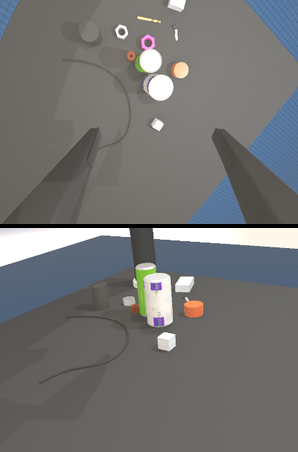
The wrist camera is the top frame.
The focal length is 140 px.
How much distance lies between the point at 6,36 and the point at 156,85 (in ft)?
1.362

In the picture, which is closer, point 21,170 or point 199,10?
point 199,10

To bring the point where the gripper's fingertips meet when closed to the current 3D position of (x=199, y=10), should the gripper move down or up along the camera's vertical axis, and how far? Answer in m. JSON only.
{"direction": "up", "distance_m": 0.328}

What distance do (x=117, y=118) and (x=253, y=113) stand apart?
1.764ft

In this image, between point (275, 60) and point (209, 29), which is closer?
point (209, 29)

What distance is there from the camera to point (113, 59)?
441 mm

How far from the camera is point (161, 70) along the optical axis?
1.563ft

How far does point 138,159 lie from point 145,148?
0.177 ft

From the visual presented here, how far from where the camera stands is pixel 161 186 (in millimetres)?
604

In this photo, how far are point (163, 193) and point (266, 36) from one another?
710mm

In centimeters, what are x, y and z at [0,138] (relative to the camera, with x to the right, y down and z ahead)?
(-45.6, 8.1, 44.5)

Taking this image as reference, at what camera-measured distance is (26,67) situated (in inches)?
16.03

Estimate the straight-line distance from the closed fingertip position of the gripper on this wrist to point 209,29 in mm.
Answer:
491

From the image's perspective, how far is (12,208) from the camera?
20.20 inches

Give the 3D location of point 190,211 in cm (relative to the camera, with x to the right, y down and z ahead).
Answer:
(19.1, 45.9, 67.2)

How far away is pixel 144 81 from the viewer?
43.7 cm

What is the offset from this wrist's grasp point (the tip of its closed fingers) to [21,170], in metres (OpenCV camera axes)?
(-0.431, 0.179, 0.368)

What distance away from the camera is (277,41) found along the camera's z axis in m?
0.521

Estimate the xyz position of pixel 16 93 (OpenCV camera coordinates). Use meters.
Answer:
(-0.385, -0.055, 0.420)

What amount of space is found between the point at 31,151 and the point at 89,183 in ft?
0.727

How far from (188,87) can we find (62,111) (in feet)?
1.384

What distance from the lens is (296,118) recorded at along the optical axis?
1.893 meters

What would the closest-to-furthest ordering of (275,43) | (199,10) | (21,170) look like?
(199,10) → (21,170) → (275,43)

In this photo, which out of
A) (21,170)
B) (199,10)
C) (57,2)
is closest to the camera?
(57,2)

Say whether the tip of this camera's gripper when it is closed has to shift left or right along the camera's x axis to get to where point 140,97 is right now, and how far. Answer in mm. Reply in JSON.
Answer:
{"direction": "left", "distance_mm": 34}

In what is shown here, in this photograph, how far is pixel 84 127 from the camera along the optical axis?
1.579 ft

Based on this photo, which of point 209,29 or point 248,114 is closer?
point 209,29
